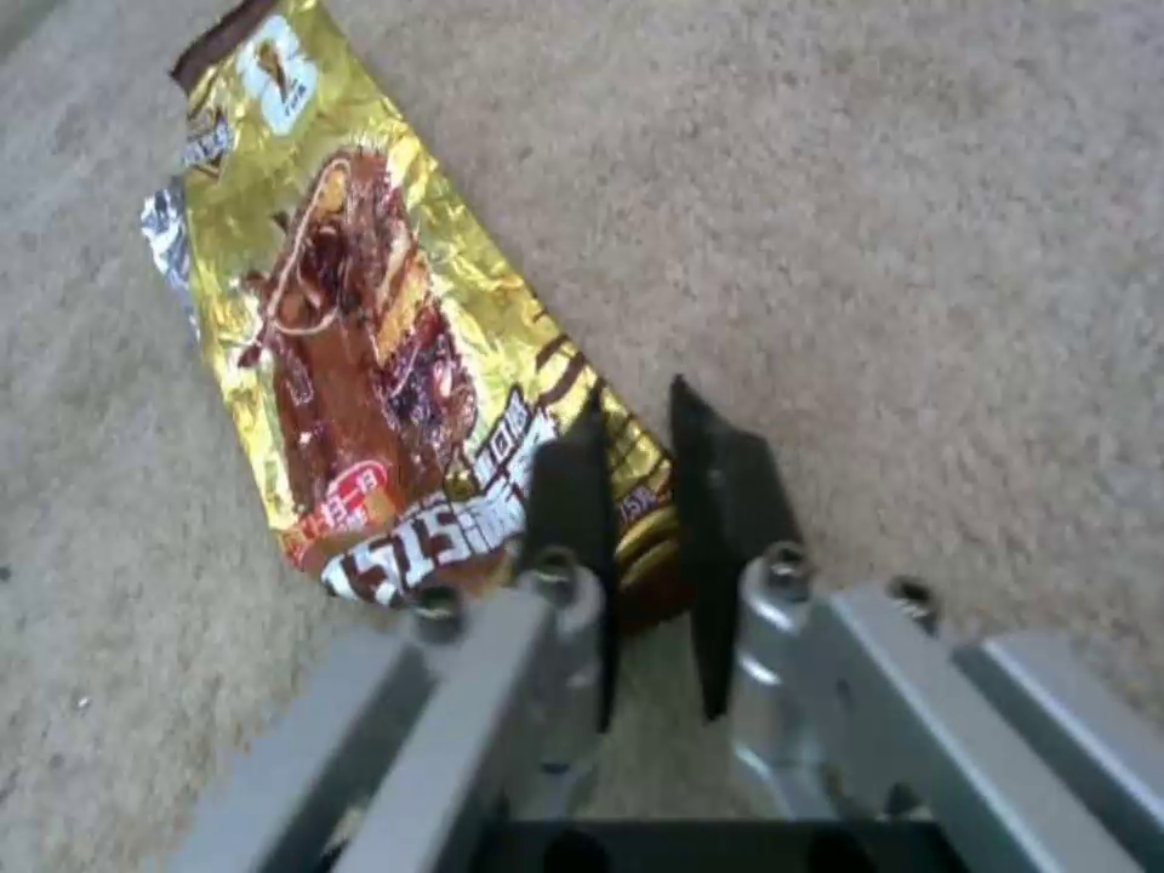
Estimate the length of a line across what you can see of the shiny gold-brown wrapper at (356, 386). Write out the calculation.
True span ≈ 7.6 cm
Opposite edges: (252, 467), (512, 267)
Apparent span = √((512 − 252)² + (467 − 267)²) = 328 px
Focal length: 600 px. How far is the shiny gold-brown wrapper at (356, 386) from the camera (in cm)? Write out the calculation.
Depth = focal length × true span ÷ apparent span = 600 × 7.6 ÷ 328 = 13.9 cm
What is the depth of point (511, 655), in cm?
6.8
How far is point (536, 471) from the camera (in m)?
0.102
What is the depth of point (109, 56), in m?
0.300
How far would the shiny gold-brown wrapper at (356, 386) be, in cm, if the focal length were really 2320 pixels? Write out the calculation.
Depth = focal length × true span ÷ apparent span = 2320 × 7.6 ÷ 328 = 53.8 cm
